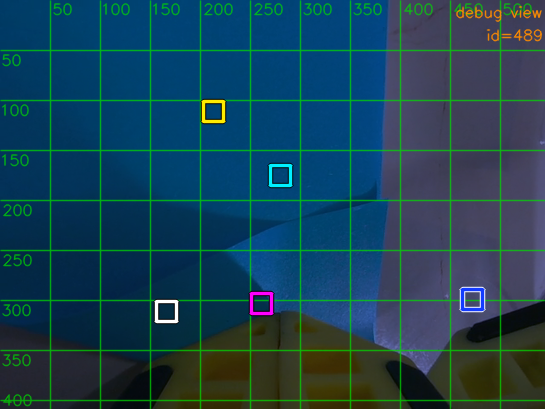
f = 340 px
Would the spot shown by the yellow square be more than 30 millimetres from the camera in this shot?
yes
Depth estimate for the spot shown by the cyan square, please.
about 84 millimetres
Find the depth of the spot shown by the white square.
about 70 millimetres
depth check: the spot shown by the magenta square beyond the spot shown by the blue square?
no
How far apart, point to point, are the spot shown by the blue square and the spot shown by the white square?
about 194 millimetres
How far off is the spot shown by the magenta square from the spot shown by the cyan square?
about 33 millimetres
